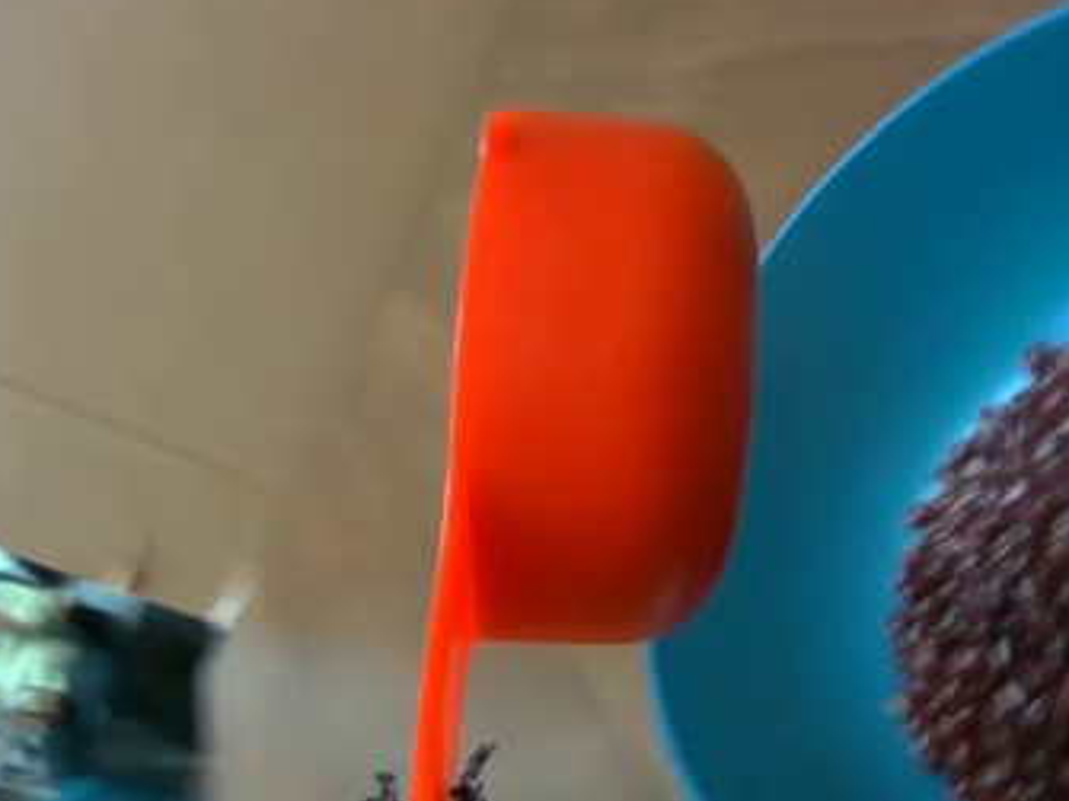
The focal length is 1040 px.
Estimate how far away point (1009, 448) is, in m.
0.23
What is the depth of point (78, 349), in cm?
93.2
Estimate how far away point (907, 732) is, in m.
0.23
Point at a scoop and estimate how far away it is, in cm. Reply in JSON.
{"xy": [601, 419], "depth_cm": 9.4}
